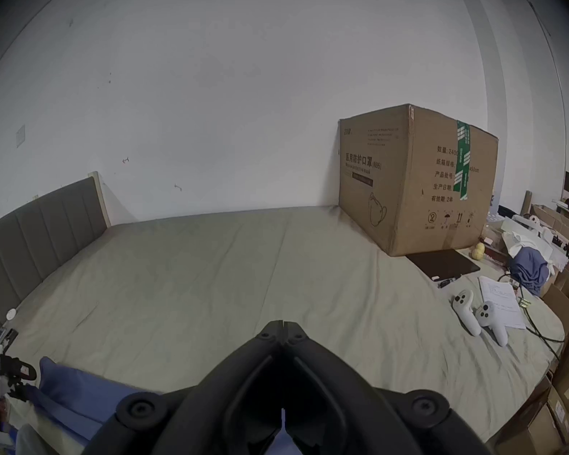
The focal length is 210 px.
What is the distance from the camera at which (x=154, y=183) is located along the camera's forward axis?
1.037 m

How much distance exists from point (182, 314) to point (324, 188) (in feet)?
3.188

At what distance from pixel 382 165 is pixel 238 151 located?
28.25 inches

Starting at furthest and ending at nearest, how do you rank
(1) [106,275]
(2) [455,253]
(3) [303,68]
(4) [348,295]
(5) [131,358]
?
(3) [303,68], (2) [455,253], (1) [106,275], (4) [348,295], (5) [131,358]

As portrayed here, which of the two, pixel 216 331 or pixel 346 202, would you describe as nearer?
pixel 216 331

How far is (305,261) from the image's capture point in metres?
0.625

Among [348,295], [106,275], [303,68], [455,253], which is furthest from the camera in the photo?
[303,68]

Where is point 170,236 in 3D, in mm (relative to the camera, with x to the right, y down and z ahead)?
(-514, 36, 836)

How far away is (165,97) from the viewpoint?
0.858 metres

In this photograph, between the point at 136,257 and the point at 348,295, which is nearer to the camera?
the point at 348,295

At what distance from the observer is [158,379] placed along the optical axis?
254 millimetres

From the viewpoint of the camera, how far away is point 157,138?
0.943 m

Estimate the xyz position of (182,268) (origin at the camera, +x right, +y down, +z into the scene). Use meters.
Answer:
(-0.325, 0.130, 0.594)

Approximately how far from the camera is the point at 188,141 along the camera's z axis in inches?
38.40

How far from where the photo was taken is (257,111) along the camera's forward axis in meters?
0.953

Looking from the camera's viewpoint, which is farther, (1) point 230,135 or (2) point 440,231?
(1) point 230,135

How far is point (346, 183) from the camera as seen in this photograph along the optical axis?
1.040 meters

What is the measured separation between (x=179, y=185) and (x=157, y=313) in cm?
84.4

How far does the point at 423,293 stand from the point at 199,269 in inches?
25.75

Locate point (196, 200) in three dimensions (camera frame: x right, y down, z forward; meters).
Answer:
(-0.504, -0.161, 1.105)

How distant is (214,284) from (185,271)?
13.2 cm

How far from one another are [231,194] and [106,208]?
2.978 feet

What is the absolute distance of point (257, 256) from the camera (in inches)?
25.97
